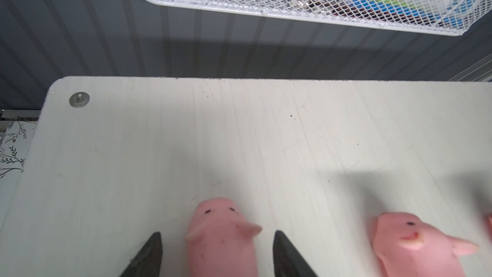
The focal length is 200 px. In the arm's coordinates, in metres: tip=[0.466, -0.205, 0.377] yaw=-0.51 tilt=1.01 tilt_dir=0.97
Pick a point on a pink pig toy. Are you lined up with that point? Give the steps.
Pink pig toy: at (223, 271)
Going straight down, the gripper lands at: (215, 244)
Offset right in the picture ≈ 0.002 m
Offset up in the picture ≈ -0.009 m
Picture right, in the arm's axes = (cos(yaw), sin(yaw)) = (cos(-0.51), sin(-0.51)) = (0.873, -0.488)
Picture up, in the arm's axes = (-sin(yaw), cos(yaw)) = (0.488, 0.873)
Move = offset right · picture right + offset up · picture up = 0.002 · (0.873, -0.488) + (-0.009) · (0.488, 0.873) = (-0.003, -0.009) m
Target = tip + move = (0.466, -0.205) + (-0.003, -0.009) = (0.463, -0.214) m
Length of the move = √((-0.003)² + (-0.009)²) = 0.009 m
Lined up (within 0.02 m)? 0.009 < 0.02, so yes
